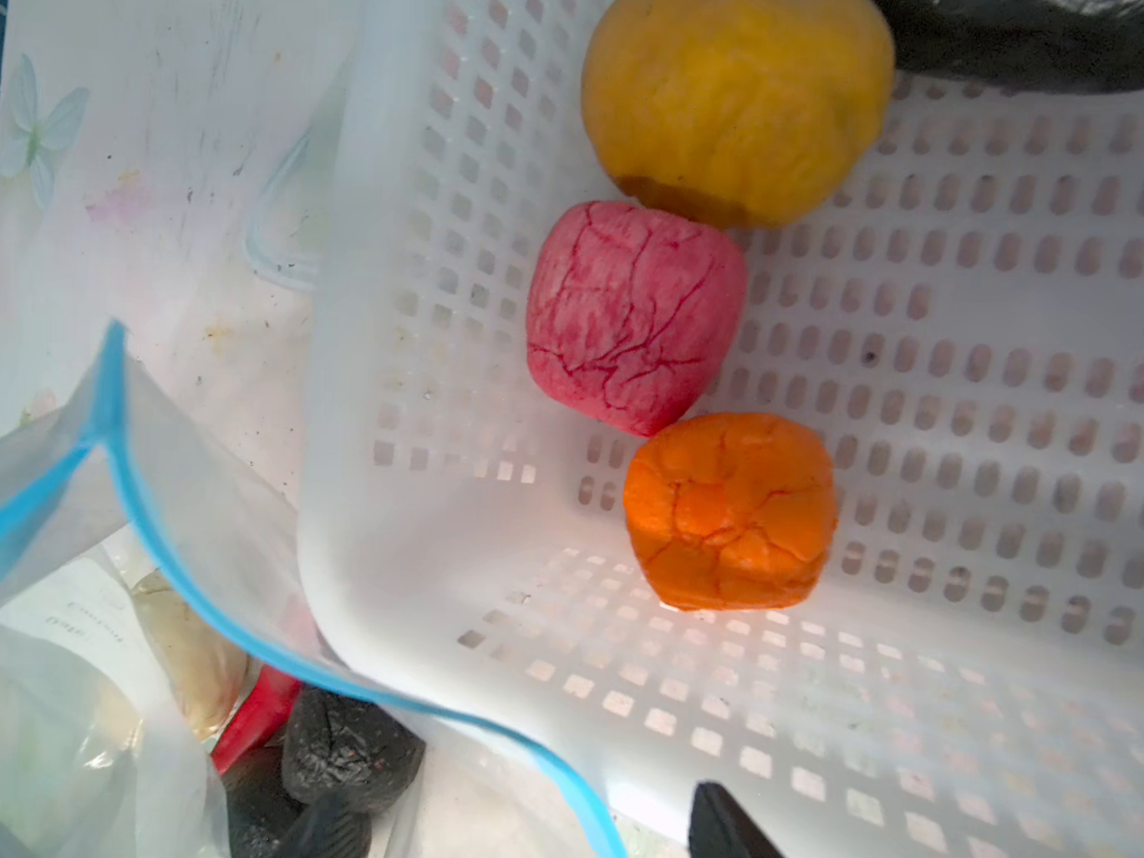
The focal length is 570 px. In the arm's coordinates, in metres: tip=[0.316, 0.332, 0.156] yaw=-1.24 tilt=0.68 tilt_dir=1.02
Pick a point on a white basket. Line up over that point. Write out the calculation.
White basket: pixel (359, 405)
Where the gripper would land: (578, 743)
Error right in the picture ≈ -0.065 m
Error up in the picture ≈ 0.075 m
Picture right, in the arm's axes = (cos(yaw), sin(yaw)) = (cos(-1.24), sin(-1.24)) = (0.325, -0.946)
Picture up, in the arm's axes = (-sin(yaw), cos(yaw)) = (0.946, 0.325)
Move = error right × picture right + error up × picture up = -0.065 × (0.325, -0.946) + 0.075 × (0.946, 0.325) = (0.050, 0.086) m
Goal = tip + move = (0.316, 0.332) + (0.050, 0.086) = (0.366, 0.418) m
Distance to move = √(0.050² + 0.086²) = 0.099 m
Lined up before the move (within 0.02 m)? 0.099 ≥ 0.02, so no
